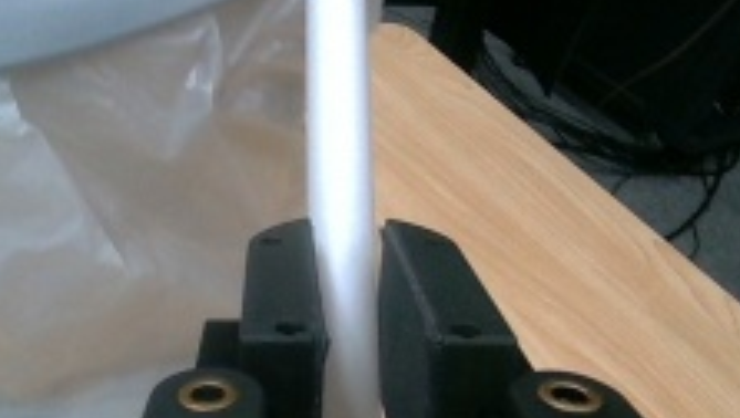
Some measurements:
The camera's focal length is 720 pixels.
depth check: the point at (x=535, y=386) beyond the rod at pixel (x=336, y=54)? no
